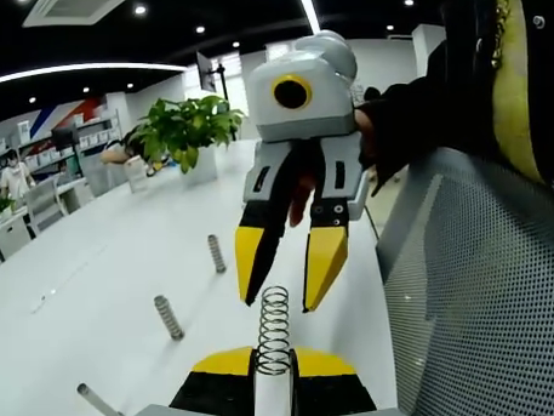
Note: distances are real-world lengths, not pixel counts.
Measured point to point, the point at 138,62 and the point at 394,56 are 5.45 m apart.
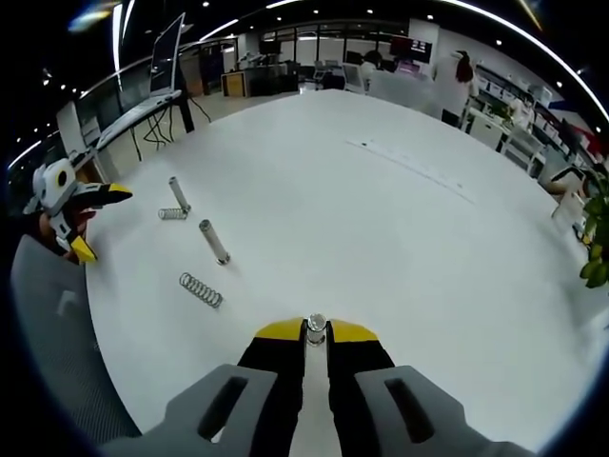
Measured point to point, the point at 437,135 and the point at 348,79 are 2.19 m apart.
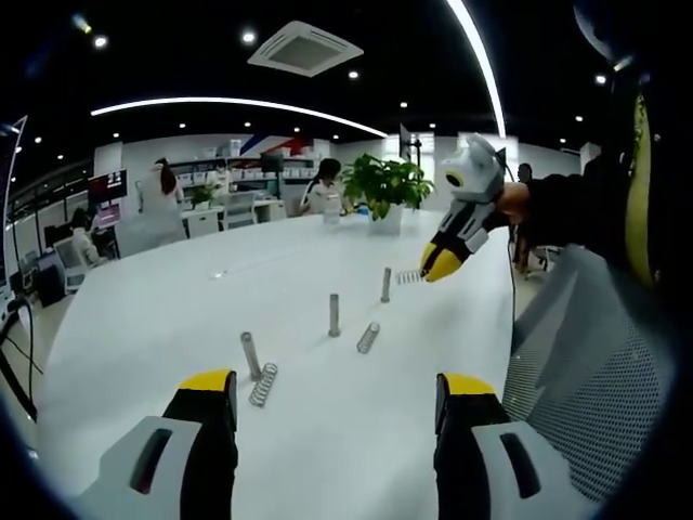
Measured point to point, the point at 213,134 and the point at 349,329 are 6.15 m apart.
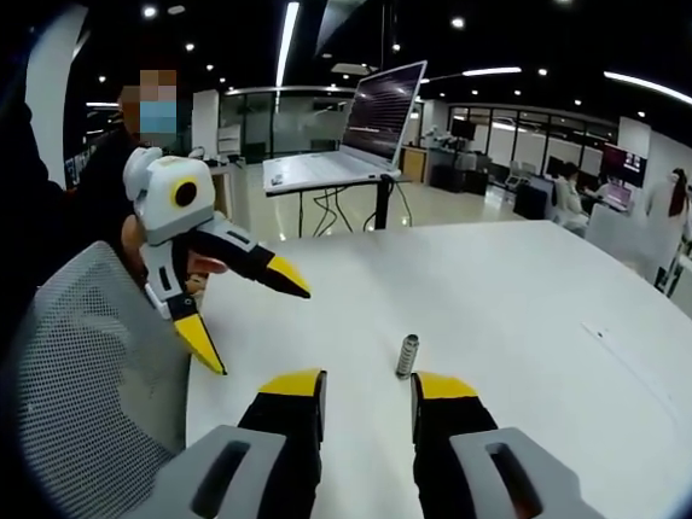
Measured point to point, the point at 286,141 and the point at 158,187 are 6.21 m apart.
